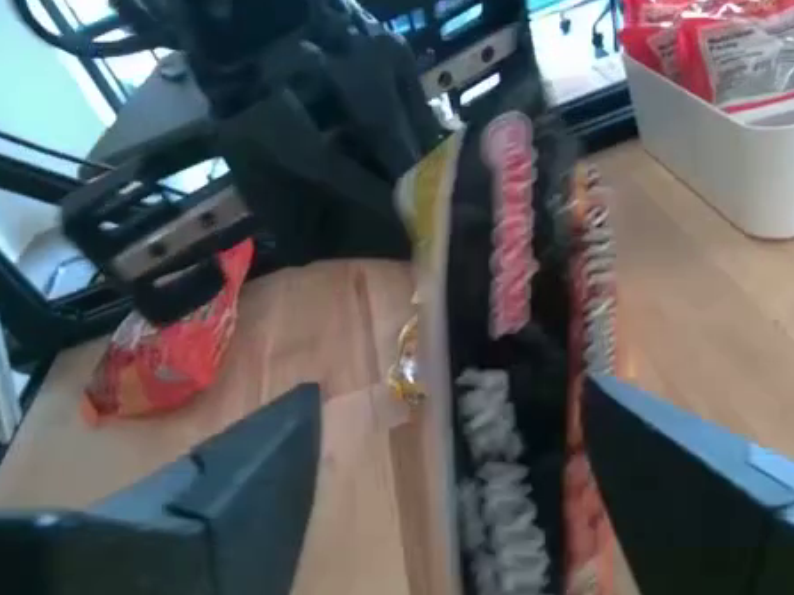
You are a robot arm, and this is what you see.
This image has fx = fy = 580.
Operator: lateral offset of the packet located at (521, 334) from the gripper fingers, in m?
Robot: Roughly 0.016 metres to the right for the packet located at (521, 334).
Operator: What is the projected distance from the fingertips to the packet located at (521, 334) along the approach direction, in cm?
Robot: 1.9 centimetres in the pointing direction.
